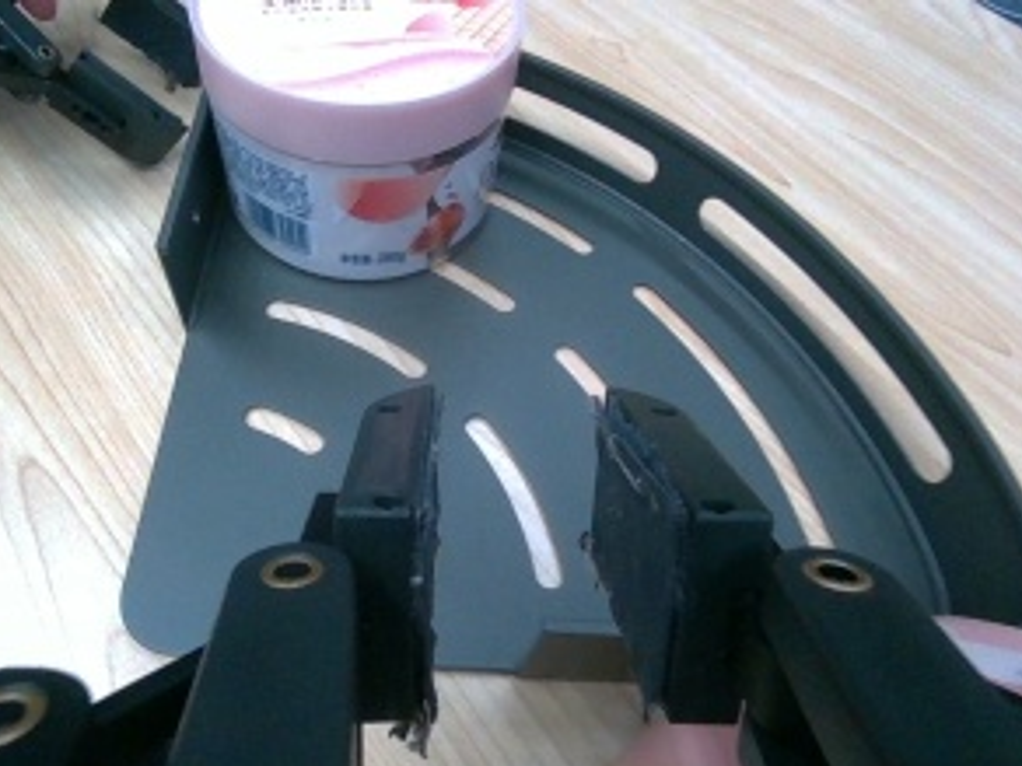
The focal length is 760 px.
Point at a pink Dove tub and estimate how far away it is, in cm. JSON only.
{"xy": [358, 85], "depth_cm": 19.9}
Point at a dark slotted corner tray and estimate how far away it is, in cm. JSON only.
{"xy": [946, 533], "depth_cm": 20.7}
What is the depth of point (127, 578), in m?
0.20
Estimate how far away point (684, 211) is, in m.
0.27
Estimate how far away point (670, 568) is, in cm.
8.3
